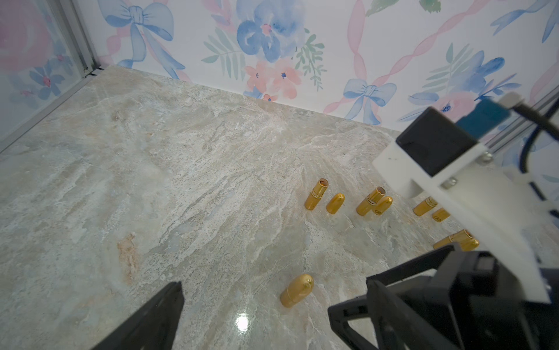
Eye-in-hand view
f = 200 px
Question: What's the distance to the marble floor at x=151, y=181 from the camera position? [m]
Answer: ~0.295m

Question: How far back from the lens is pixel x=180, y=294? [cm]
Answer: ~9.3cm

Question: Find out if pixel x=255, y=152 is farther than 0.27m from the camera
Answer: yes

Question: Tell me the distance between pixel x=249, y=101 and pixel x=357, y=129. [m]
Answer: ~0.301m

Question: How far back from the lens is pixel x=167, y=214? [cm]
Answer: ~27.0cm

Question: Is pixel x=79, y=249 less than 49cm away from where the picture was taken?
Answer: yes

